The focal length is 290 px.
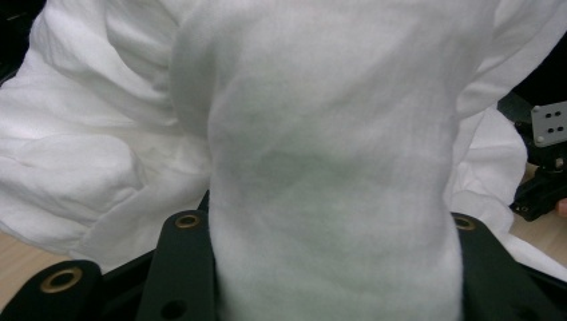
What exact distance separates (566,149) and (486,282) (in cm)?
35.7

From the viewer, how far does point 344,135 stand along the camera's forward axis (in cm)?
5.8

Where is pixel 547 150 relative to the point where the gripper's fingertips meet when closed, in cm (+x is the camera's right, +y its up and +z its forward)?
(28.1, 1.9, 20.4)

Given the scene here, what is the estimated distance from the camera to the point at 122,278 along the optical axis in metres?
0.07

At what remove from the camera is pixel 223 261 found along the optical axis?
0.07 meters

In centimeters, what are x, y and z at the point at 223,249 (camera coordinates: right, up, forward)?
(-1.4, -2.1, 6.8)

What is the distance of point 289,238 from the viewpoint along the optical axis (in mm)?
63

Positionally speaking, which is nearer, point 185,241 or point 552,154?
point 185,241

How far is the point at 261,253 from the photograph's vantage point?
64mm

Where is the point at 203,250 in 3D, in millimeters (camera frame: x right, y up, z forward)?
(-19, -21, 68)

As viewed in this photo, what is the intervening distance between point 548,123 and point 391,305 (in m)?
0.35

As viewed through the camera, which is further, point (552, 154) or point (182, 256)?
point (552, 154)

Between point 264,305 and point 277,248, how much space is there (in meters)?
0.01

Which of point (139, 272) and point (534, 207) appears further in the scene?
point (534, 207)

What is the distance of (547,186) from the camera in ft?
1.03

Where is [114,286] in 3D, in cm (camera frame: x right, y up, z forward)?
(-3.9, -2.9, 6.7)

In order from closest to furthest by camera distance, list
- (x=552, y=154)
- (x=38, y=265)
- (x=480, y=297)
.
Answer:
(x=480, y=297)
(x=552, y=154)
(x=38, y=265)

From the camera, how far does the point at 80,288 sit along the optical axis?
58mm

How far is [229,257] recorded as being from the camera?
6.6 centimetres

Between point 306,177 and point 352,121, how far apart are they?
0.01 metres

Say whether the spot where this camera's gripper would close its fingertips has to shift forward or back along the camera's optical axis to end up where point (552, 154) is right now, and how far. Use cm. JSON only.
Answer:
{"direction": "forward", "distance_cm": 20.0}

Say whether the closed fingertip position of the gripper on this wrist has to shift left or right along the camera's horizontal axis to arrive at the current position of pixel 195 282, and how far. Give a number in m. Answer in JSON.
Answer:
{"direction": "left", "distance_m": 0.027}

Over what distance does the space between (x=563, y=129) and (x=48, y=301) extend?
0.41 metres

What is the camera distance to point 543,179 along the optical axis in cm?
31.8

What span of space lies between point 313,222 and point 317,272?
0.034ft

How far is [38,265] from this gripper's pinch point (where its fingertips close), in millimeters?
433

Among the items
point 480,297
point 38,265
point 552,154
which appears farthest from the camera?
point 38,265
